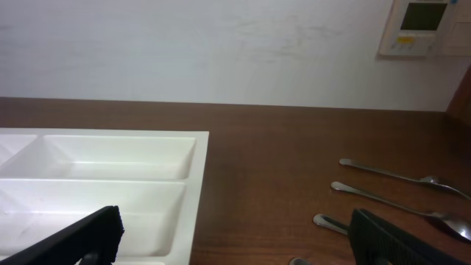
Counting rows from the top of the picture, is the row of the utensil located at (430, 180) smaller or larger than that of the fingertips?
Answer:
Smaller.
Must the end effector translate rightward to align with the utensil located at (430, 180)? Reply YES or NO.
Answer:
YES.
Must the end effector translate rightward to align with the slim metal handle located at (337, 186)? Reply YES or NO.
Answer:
YES.
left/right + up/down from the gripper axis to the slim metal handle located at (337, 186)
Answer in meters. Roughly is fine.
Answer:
0.15 m to the right, 0.15 m down.
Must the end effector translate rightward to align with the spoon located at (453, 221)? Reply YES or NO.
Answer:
YES.
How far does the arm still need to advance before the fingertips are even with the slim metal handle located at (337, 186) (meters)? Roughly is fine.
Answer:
0.22 m.
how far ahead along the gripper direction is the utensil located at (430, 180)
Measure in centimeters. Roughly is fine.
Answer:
24 cm.
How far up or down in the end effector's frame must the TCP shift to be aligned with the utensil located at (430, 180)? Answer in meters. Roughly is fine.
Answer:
0.15 m down.
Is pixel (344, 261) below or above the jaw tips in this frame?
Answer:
Below.
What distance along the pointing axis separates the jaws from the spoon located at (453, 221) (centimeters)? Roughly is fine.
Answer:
16 cm.
